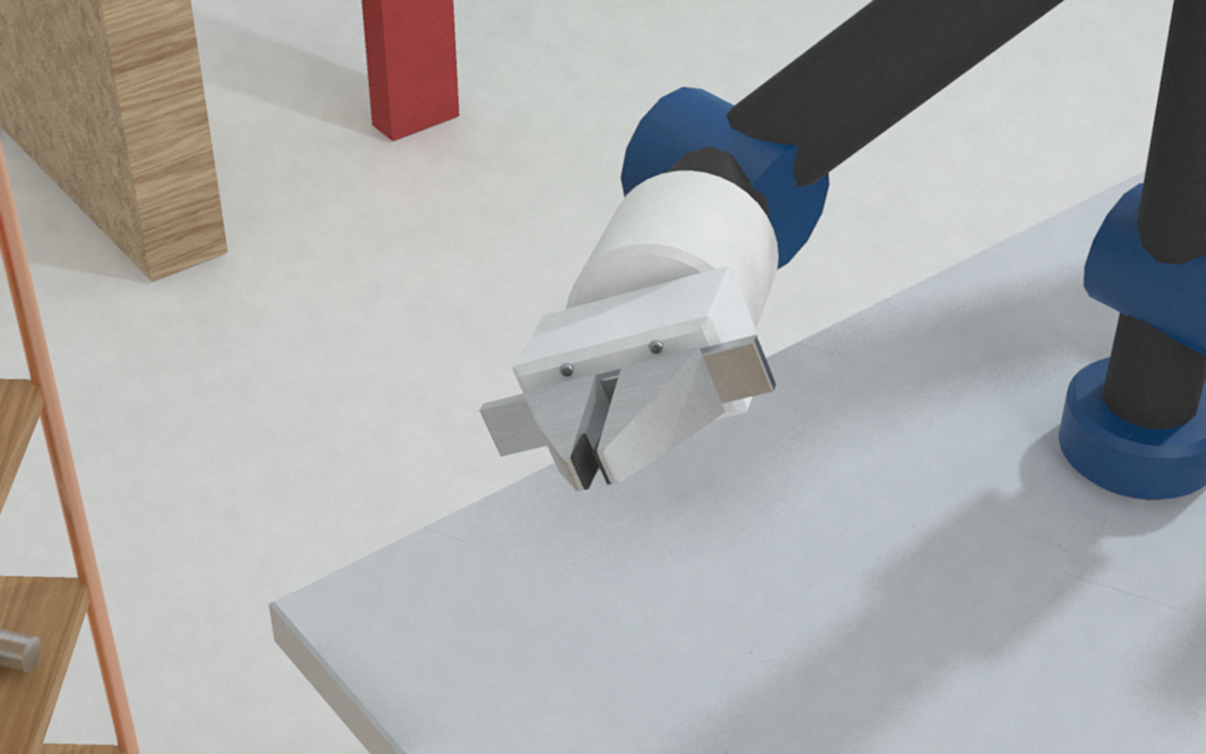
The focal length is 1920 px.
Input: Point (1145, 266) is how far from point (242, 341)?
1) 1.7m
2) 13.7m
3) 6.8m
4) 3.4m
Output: 1
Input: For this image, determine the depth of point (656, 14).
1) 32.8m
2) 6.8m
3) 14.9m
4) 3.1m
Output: 4
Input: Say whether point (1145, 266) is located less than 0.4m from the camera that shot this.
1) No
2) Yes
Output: 1
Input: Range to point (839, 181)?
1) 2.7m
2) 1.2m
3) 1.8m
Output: 1
